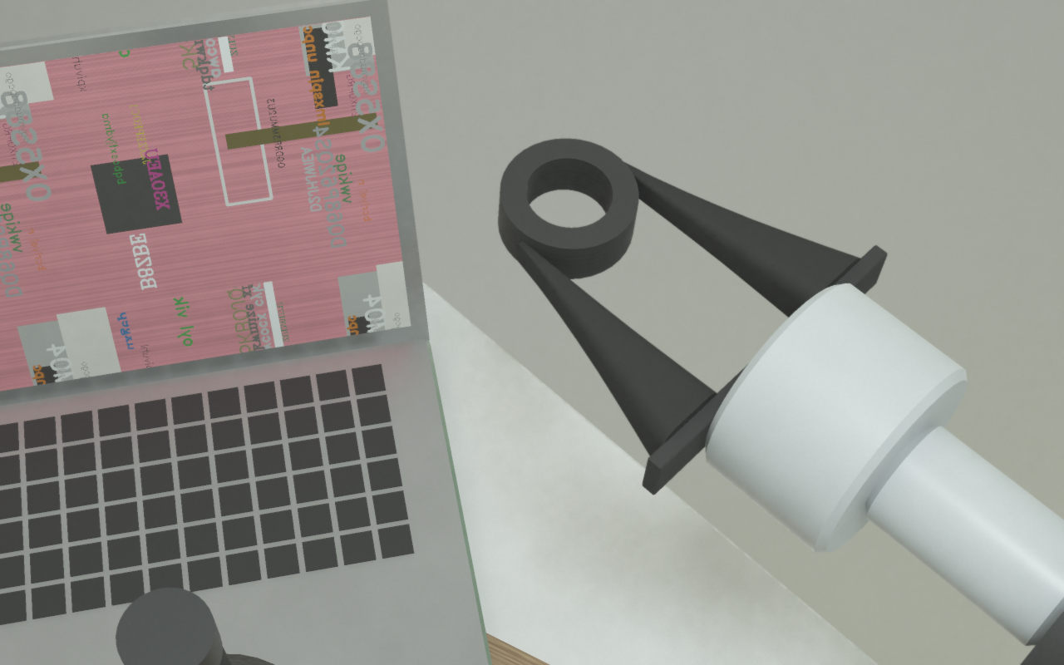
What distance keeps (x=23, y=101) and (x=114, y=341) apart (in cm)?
13.9

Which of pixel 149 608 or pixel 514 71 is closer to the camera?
pixel 149 608

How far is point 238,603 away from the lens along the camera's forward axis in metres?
0.84

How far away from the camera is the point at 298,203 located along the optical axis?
860mm

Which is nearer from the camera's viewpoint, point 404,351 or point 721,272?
point 404,351

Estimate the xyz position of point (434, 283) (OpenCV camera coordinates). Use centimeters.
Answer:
(-10.7, -5.3, 187.6)

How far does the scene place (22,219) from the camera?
0.84 meters

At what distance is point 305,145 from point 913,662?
1025 mm

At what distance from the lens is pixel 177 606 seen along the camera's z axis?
526mm

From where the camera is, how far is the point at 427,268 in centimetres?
188.6

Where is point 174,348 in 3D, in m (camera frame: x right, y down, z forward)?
(-0.186, 0.008, 0.892)

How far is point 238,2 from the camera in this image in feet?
6.85

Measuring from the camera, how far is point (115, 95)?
0.81m

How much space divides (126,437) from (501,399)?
0.644 feet

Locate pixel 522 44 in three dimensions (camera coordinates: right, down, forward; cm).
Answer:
(-1.2, -34.6, 205.9)

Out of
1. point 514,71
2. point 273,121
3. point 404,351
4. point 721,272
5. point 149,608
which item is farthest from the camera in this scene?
point 514,71

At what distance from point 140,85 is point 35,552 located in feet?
0.78

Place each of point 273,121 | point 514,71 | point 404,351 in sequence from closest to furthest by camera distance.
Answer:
point 273,121 → point 404,351 → point 514,71

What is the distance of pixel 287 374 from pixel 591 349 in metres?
0.34

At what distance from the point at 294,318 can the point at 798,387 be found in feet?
1.31

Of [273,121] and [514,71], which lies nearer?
[273,121]

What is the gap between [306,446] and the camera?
881mm

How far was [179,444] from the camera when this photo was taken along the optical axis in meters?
0.88
